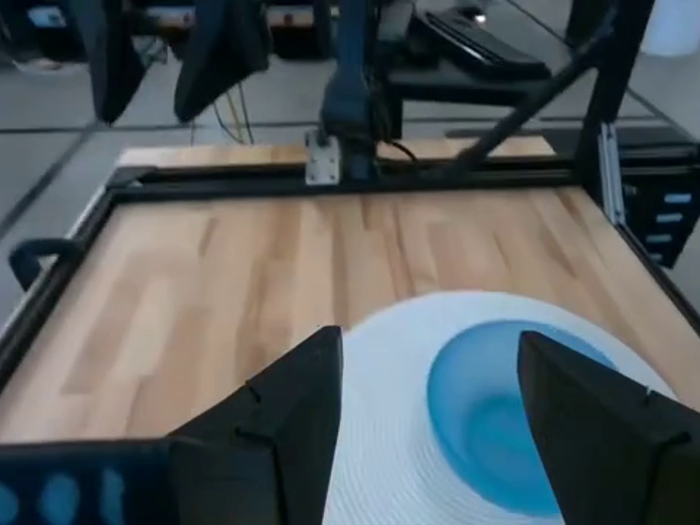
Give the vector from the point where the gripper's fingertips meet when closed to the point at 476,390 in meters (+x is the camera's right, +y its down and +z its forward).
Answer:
(0.098, 0.100, 0.325)

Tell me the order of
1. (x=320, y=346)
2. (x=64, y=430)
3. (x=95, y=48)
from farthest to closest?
(x=64, y=430)
(x=95, y=48)
(x=320, y=346)

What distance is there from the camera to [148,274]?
0.606 metres

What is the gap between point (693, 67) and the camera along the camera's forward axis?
3.379 metres

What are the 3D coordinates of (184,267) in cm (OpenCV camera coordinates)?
(-20.6, 0.6, 61.3)

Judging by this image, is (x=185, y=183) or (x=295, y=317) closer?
(x=295, y=317)

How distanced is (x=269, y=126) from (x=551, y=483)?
2807 mm

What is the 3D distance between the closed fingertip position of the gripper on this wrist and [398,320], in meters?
0.422

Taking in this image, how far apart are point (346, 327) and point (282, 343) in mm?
71

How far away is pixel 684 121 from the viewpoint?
2686 millimetres

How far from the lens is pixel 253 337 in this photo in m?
0.520

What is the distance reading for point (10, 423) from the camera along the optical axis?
45.2cm

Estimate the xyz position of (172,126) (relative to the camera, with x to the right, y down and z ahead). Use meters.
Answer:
(-1.029, -0.798, 2.864)

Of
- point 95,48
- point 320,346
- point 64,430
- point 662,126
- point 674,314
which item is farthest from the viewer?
point 662,126

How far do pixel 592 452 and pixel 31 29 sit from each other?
14.47 inches

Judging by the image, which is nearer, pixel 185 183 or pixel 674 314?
pixel 674 314

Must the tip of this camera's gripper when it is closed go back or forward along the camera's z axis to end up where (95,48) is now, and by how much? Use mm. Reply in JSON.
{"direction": "forward", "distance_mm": 158}

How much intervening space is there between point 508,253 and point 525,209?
0.369 ft

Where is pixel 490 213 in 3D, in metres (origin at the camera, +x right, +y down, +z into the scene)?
(0.208, -0.072, 0.683)

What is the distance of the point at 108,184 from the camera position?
0.738 m

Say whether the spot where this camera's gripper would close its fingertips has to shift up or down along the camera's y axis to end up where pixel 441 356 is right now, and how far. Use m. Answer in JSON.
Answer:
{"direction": "down", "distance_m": 0.062}

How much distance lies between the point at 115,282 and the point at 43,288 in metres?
0.074

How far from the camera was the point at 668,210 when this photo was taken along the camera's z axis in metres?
0.752

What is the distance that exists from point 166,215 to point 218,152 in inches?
7.14

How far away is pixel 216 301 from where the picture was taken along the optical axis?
1.852ft

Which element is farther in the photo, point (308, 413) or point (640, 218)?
point (640, 218)

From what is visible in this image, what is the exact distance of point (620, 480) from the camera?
64 mm
